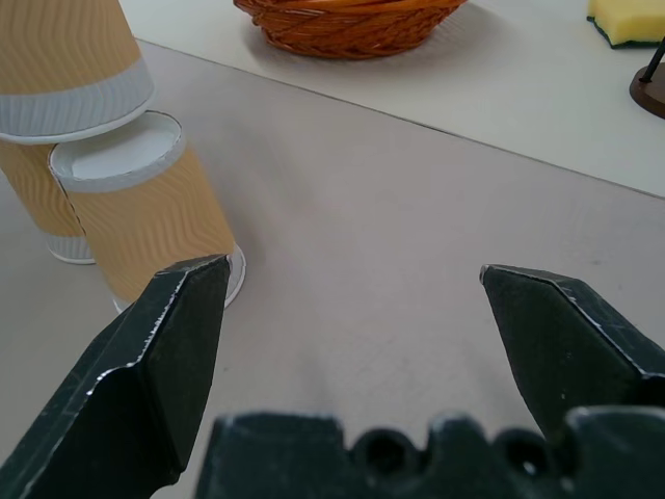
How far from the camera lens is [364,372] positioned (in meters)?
0.18

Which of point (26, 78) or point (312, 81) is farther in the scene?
point (312, 81)

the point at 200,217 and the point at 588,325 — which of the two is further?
the point at 200,217

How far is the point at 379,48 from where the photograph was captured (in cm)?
40.4

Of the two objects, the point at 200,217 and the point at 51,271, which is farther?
the point at 51,271

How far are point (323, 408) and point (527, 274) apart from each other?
0.373 ft

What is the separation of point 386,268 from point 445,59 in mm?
288

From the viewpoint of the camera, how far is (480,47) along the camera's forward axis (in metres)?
0.43

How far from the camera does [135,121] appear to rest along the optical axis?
6.89 inches

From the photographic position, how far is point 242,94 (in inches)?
14.78

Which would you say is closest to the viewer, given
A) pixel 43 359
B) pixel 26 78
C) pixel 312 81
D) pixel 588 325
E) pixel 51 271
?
pixel 588 325

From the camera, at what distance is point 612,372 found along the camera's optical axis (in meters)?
0.06

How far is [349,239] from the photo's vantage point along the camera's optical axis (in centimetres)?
24.0

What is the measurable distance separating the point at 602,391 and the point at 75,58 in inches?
7.34

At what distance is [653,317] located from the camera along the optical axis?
19.2 centimetres

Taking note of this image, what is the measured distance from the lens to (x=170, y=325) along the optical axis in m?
0.07

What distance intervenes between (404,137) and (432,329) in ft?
0.56

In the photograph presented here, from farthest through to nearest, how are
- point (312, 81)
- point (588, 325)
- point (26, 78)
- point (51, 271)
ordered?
point (312, 81)
point (51, 271)
point (26, 78)
point (588, 325)

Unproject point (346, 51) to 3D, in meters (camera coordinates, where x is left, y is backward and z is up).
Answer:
(-0.020, -0.402, 0.192)

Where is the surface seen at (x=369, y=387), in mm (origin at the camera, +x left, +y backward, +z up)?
(-18, -176, -60)

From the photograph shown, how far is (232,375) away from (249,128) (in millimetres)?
215

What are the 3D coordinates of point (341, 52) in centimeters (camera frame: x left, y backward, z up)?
(-1.5, -40.4, 19.2)

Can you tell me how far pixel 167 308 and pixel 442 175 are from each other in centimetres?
24.4
